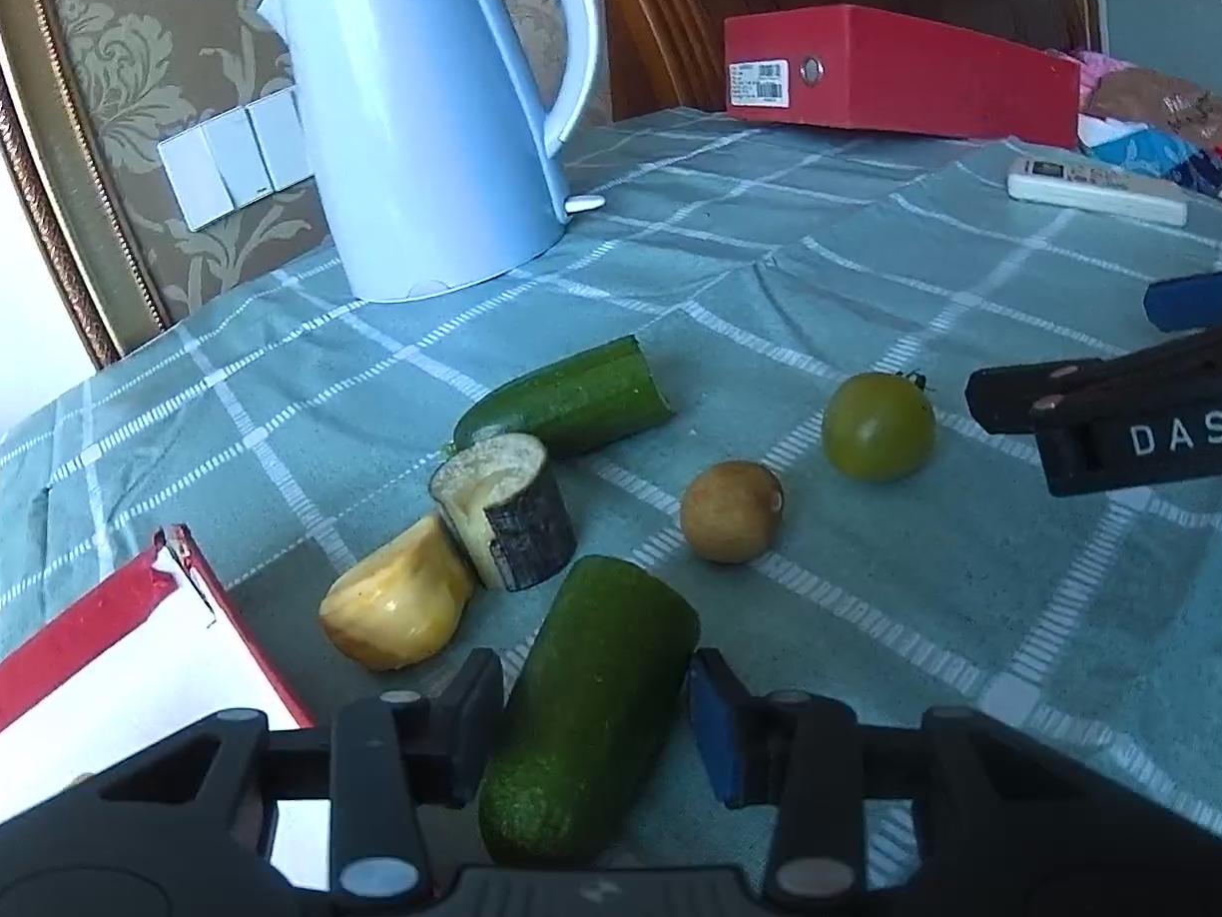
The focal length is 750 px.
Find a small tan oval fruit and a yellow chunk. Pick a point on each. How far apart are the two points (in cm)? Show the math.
Small tan oval fruit: at (730, 513), depth ~ 19.5 cm
Yellow chunk: at (391, 613), depth ~ 18.9 cm
Offset across the image ~ 9.3 cm
Depth offset = 19.5 - 18.9 = 0.6 cm
Straight-line distance = sqrt(offset across the image**2 + depth offset**2) = sqrt(9.3**2 + 0.6**2) = 9.3 cm
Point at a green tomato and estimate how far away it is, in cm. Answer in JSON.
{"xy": [880, 424], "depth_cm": 20.5}
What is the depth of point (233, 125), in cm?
55.1
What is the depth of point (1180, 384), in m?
0.11
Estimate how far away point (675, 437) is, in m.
0.26
